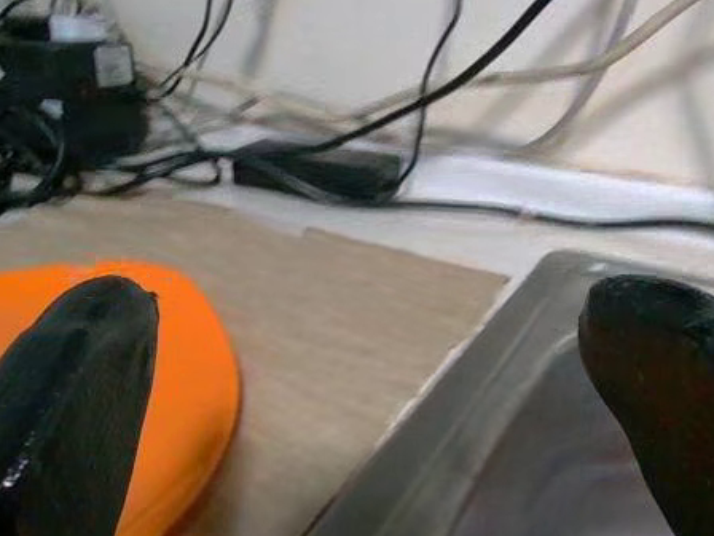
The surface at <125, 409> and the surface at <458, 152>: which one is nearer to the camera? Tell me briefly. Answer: I'd say the surface at <125, 409>.
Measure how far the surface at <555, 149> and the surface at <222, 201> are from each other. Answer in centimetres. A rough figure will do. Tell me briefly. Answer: ~26 cm
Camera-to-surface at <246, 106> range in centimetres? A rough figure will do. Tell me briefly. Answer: 58 cm, roughly.
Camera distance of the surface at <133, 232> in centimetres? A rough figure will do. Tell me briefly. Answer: It's roughly 42 cm from the lens.
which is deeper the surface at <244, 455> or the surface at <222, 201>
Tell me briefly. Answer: Probably the surface at <222, 201>.
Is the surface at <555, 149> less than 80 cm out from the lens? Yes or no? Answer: yes
